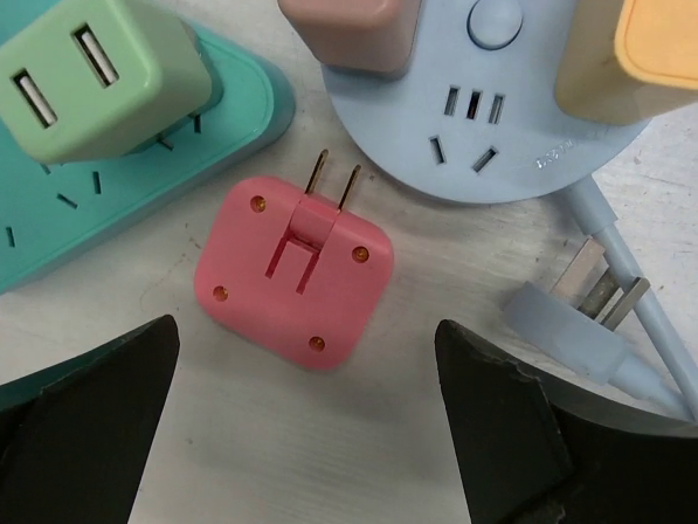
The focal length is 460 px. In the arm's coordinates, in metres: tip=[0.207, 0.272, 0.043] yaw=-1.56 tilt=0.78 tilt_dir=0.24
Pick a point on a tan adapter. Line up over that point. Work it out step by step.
Tan adapter: at (347, 21)
Spot straight below the gripper: (315, 322)
Offset right in the picture ≈ 0.021 m
Offset up in the picture ≈ 0.076 m
Picture right, in the arm's axes = (cos(yaw), sin(yaw)) = (cos(-1.56), sin(-1.56)) = (0.011, -1.000)
Picture up, in the arm's axes = (-sin(yaw), cos(yaw)) = (1.000, 0.011)
Move = offset right * picture right + offset up * picture up = 0.021 * (0.011, -1.000) + 0.076 * (1.000, 0.011) = (0.076, -0.020) m
New position = tip + move = (0.207, 0.272) + (0.076, -0.020) = (0.283, 0.252) m
Length of the move = sqrt(0.076^2 + (-0.020)^2) = 0.079 m
Lined up already (within 0.02 m)? 0.079 >= 0.02, so no
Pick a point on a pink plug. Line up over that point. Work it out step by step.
Pink plug: at (295, 268)
Spot straight below the gripper: (315, 322)
Offset right in the picture ≈ -0.007 m
Offset up in the picture ≈ 0.019 m
Picture right, in the arm's axes = (cos(yaw), sin(yaw)) = (cos(-1.56), sin(-1.56)) = (0.011, -1.000)
Picture up, in the arm's axes = (-sin(yaw), cos(yaw)) = (1.000, 0.011)
Move = offset right * picture right + offset up * picture up = -0.007 * (0.011, -1.000) + 0.019 * (1.000, 0.011) = (0.019, 0.007) m
New position = tip + move = (0.207, 0.272) + (0.019, 0.007) = (0.226, 0.279) m
Length of the move = sqrt(0.019^2 + 0.007^2) = 0.02025 m
Lined up already (within 0.02 m)? 0.02025 >= 0.02, so no
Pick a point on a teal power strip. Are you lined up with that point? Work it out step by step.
Teal power strip: at (20, 243)
Spot straight below the gripper: (315, 322)
Offset right in the picture ≈ -0.105 m
Offset up in the picture ≈ 0.027 m
Picture right, in the arm's axes = (cos(yaw), sin(yaw)) = (cos(-1.56), sin(-1.56)) = (0.011, -1.000)
Picture up, in the arm's axes = (-sin(yaw), cos(yaw)) = (1.000, 0.011)
Move = offset right * picture right + offset up * picture up = -0.105 * (0.011, -1.000) + 0.027 * (1.000, 0.011) = (0.026, 0.105) m
New position = tip + move = (0.207, 0.272) + (0.026, 0.105) = (0.233, 0.377) m
Length of the move = sqrt(0.026^2 + 0.105^2) = 0.108 m
Lined up (within 0.02 m)? 0.108 >= 0.02, so no
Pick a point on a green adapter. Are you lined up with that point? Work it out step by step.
Green adapter: at (96, 69)
Spot straight below the gripper: (315, 322)
Offset right in the picture ≈ -0.034 m
Offset up in the picture ≈ 0.068 m
Picture right, in the arm's axes = (cos(yaw), sin(yaw)) = (cos(-1.56), sin(-1.56)) = (0.011, -1.000)
Picture up, in the arm's axes = (-sin(yaw), cos(yaw)) = (1.000, 0.011)
Move = offset right * picture right + offset up * picture up = -0.034 * (0.011, -1.000) + 0.068 * (1.000, 0.011) = (0.068, 0.035) m
New position = tip + move = (0.207, 0.272) + (0.068, 0.035) = (0.275, 0.307) m
Length of the move = sqrt(0.068^2 + 0.035^2) = 0.076 m
Lined up (within 0.02 m)? 0.076 >= 0.02, so no
